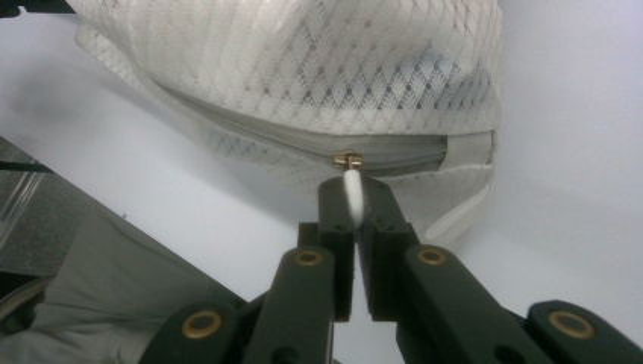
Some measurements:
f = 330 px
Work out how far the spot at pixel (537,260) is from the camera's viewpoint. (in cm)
16.0cm.
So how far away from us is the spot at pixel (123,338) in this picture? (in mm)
276mm.
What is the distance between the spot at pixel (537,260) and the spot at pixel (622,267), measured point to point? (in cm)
3.4cm.
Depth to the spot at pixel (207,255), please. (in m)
0.205m.
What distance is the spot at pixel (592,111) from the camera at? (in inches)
6.6in.
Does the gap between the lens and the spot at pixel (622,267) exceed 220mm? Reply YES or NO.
NO.
